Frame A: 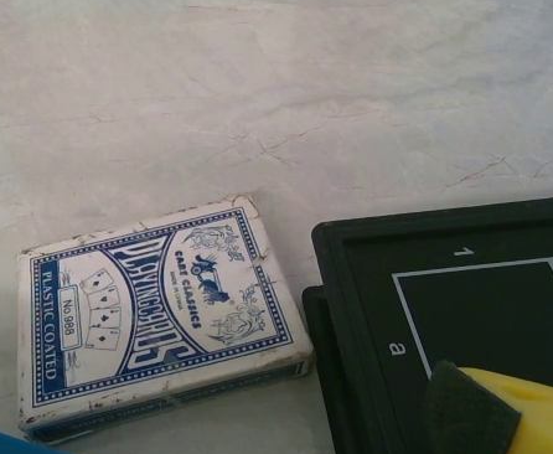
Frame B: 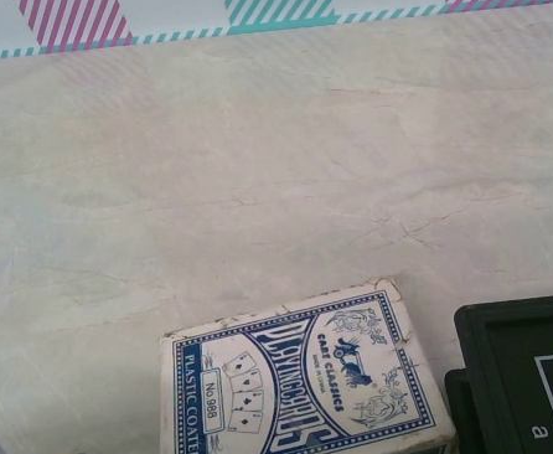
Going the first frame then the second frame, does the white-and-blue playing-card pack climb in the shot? no
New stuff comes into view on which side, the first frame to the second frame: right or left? left
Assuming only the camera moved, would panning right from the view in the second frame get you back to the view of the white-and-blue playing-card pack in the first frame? yes
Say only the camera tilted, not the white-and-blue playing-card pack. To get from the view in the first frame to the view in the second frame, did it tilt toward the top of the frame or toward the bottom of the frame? toward the top of the frame
